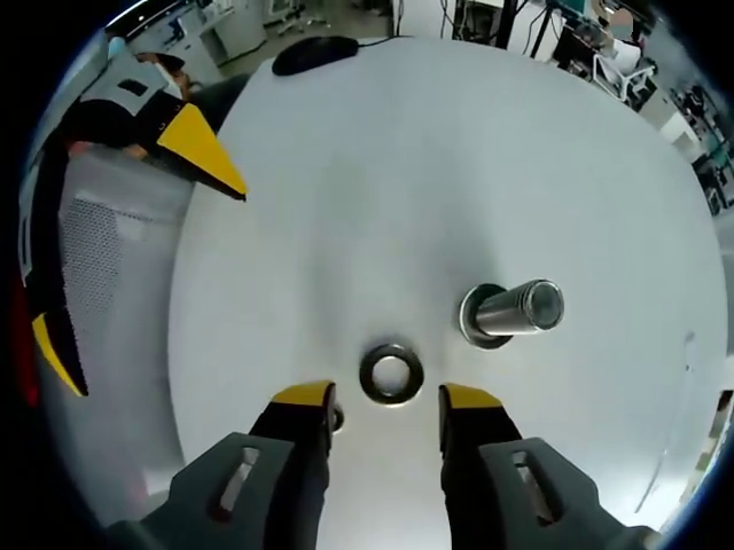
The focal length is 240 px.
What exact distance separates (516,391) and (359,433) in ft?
0.31

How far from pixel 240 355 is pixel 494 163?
222 millimetres

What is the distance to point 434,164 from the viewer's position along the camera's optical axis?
15.3 centimetres

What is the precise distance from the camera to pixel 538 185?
14.4 centimetres

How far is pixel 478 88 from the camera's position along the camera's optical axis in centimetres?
17.2

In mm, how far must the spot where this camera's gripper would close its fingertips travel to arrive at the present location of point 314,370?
41

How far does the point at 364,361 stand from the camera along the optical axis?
0.13 m

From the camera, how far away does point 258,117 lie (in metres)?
0.18

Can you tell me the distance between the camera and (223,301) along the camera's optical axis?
0.472 ft

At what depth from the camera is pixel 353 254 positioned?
0.14m

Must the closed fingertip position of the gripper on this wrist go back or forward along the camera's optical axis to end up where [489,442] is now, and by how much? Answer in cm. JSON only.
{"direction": "back", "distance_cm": 7.0}

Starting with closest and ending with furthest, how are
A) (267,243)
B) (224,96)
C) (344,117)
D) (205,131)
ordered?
(205,131) < (267,243) < (344,117) < (224,96)

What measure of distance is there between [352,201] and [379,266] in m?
0.05

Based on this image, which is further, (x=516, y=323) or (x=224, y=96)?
(x=224, y=96)

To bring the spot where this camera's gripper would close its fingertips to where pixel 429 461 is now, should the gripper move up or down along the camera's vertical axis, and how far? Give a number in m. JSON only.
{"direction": "down", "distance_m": 0.045}

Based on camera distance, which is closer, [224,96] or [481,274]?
[481,274]

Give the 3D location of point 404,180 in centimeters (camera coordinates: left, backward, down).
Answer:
(-1.8, -15.1, -6.6)

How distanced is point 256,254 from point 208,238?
0.178 feet

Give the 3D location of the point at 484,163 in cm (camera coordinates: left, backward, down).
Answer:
(-7.9, -15.1, -8.5)

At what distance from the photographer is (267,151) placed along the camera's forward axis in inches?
6.65

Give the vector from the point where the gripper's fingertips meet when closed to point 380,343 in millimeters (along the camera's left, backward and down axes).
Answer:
(2, -5, -27)

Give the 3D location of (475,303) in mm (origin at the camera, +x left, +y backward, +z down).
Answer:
(-50, -117, 12)

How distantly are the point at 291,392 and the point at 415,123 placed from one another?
0.648 ft

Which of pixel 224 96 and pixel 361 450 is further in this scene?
pixel 224 96

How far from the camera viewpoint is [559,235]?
0.14 m

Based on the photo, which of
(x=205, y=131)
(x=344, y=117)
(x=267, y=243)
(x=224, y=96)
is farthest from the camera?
(x=224, y=96)

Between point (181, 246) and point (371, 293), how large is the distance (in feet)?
0.55
